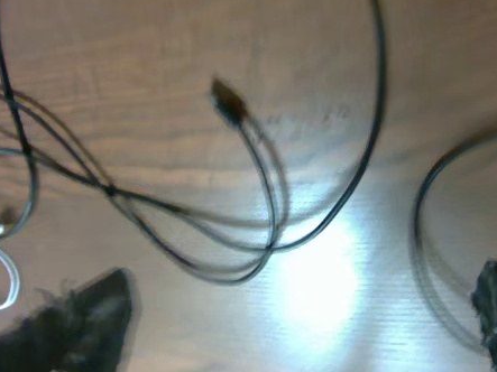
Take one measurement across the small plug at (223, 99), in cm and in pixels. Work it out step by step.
Physical size ≈ 3.3 cm
Edge pixels: (211, 87), (243, 118)
Apparent size = sqrt((243 - 211)^2 + (118 - 87)^2) = 45 px
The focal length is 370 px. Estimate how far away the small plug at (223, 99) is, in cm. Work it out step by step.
Depth = focal length * physical size / apparent size = 370 * 3.3 / 45 = 27.1 cm
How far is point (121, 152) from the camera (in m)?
0.31
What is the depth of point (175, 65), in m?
0.27
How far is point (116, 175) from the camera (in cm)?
31.6
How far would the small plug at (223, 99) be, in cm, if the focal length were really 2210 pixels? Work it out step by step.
Depth = focal length * physical size / apparent size = 2210 * 3.3 / 45 = 162.1 cm
